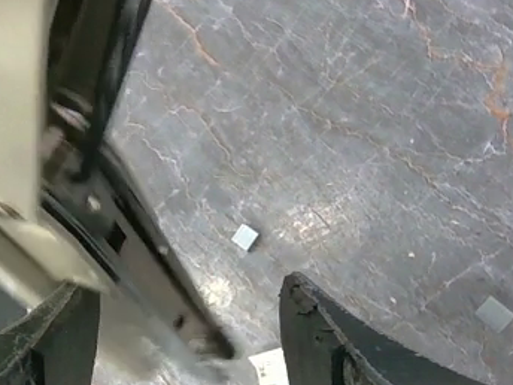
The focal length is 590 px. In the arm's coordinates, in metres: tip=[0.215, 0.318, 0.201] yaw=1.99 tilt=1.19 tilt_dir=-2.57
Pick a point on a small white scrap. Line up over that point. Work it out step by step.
Small white scrap: pixel (269, 363)
Spot straight below the gripper: (311, 335)
Error right in the image ≈ -0.021 m
Error up in the image ≈ -0.015 m
Image right, in the arm's axes = (cos(yaw), sin(yaw)) = (cos(1.99), sin(1.99)) = (-0.407, 0.913)
Image up, in the arm's axes = (-sin(yaw), cos(yaw)) = (-0.913, -0.407)
Move = error right × image right + error up × image up = -0.021 × (-0.407, 0.913) + (-0.015) × (-0.913, -0.407) = (0.022, -0.013) m
New position = tip + move = (0.215, 0.318) + (0.022, -0.013) = (0.237, 0.305) m
Length of the move = √(0.022² + (-0.013)²) = 0.026 m
Lined up to begin with (within 0.02 m)? 0.026 ≥ 0.02, so no
